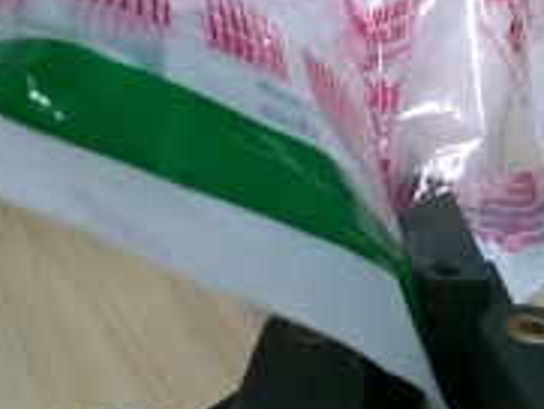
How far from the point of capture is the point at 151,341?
0.22 metres

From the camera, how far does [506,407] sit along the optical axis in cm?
6.4

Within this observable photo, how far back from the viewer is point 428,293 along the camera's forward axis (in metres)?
0.08

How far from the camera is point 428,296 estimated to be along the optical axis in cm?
7.9

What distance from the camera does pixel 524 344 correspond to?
6.8 centimetres

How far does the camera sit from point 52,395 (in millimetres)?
210

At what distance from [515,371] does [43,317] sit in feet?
0.64

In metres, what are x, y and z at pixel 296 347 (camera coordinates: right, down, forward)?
(0.003, 0.016, 0.072)

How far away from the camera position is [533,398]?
2.38 inches

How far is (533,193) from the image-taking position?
0.400 ft

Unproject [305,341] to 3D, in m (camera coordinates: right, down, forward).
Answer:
(0.004, 0.015, 0.073)

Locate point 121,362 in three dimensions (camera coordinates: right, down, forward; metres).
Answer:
(-0.048, 0.050, 0.216)

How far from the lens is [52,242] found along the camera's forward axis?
253mm

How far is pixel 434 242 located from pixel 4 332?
0.597 feet

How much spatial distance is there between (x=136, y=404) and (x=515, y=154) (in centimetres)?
14.0
